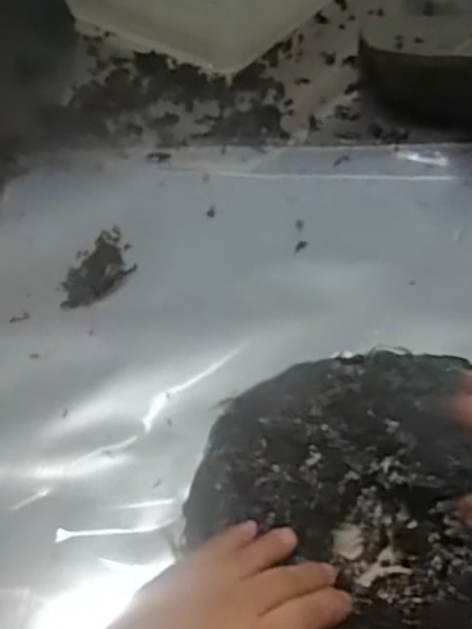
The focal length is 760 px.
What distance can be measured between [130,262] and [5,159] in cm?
23.0

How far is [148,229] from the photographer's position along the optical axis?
69.1cm

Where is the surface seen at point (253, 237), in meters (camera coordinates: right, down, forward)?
(0.015, -0.069, 0.677)

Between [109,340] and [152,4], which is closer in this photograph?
[109,340]

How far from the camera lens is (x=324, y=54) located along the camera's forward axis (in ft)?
2.79

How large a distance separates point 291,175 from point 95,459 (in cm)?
33.5

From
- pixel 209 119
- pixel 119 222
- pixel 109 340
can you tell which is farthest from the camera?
pixel 209 119

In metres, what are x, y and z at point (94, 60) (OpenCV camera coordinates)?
(-0.167, -0.300, 0.890)

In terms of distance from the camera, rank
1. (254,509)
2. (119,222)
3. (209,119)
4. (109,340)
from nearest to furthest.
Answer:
1. (254,509)
2. (109,340)
3. (119,222)
4. (209,119)

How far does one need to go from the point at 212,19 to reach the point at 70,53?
174 millimetres

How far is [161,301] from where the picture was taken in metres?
0.64

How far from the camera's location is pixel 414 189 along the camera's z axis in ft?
2.29

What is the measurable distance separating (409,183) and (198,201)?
194mm

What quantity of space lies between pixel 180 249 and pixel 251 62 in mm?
296

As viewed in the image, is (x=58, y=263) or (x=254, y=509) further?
(x=58, y=263)

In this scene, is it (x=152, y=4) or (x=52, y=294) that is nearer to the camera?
(x=52, y=294)

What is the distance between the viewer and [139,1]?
3.015 feet

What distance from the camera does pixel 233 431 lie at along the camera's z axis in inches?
17.64

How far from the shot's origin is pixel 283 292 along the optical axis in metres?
0.64

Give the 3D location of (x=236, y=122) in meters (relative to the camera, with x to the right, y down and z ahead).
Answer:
(0.000, -0.201, 0.792)

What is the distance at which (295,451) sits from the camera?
44.2cm

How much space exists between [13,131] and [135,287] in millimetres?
288

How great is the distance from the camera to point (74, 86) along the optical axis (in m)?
0.86
